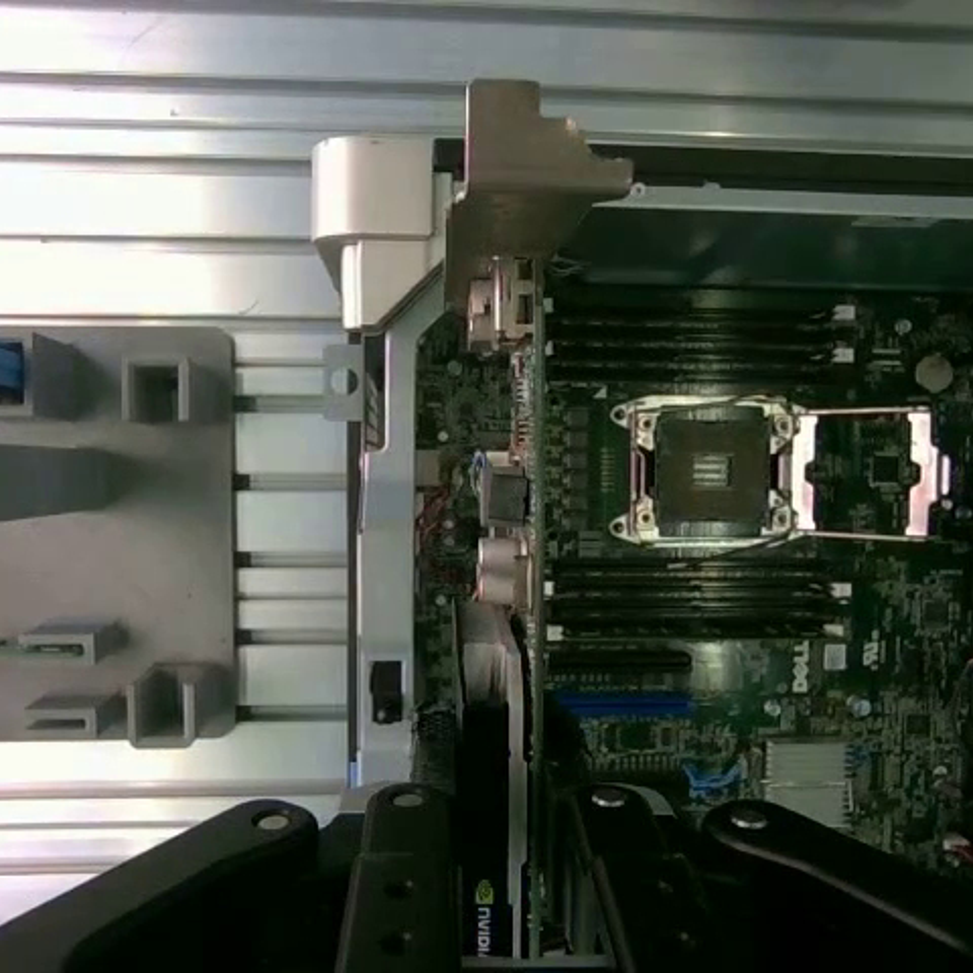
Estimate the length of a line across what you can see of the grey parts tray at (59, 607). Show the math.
Real span: about 20.1 cm
Edges: (24, 331), (24, 738)
Apparent span = 738 - 331 = 407 px
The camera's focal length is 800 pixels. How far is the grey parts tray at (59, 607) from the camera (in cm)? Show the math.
Depth = focal length * real span / apparent span = 800 * 20.1 / 407 = 39.5 cm
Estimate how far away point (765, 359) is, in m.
0.40
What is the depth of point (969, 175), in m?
0.25
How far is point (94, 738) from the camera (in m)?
0.38
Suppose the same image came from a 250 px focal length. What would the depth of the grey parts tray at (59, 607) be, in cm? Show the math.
Depth = focal length * real span / apparent span = 250 * 20.1 / 407 = 12.3 cm
